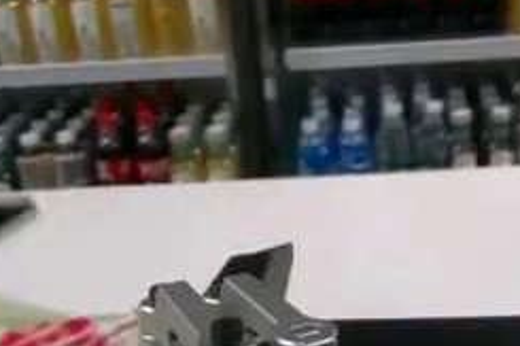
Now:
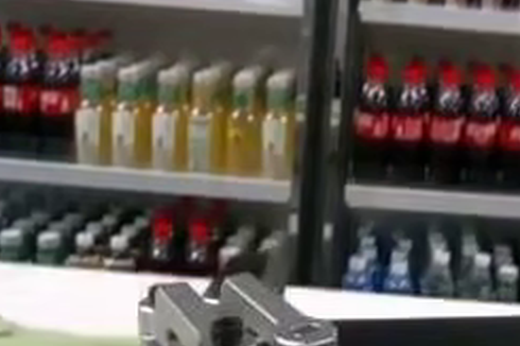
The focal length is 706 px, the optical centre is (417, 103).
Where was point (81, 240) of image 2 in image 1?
[26, 141]
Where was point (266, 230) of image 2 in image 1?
[215, 103]
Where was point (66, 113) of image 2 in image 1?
out of view
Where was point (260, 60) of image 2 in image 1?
out of view
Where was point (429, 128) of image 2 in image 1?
out of view
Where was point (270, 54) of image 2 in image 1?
out of view
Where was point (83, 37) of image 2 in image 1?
out of view
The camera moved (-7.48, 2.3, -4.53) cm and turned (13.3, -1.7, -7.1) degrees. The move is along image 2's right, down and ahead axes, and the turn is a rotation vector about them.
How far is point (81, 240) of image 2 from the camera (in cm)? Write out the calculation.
Match in image 1: (26, 141)
Lens distortion: small
With the camera's turn undone = (26, 141) rotated by (-13.3, 1.7, 7.1) degrees = (29, 259)
Shift in x = 29 - 81 = -52 px
Pixels from centre = 29 - 417 = -388 px
Depth = (focal length × move right - pixels from centre × move ahead) / shift = (706 × (-7.48) - (-388) × (-4.53)) / (-52) = (-5280.88 - 1757.64) / (-52) = -7038.52 / (-52) = 135.4 cm
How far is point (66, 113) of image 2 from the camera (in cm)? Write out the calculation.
Match in image 1: out of view, so can't triangulate
Estimated depth ≈ 137.4 cm
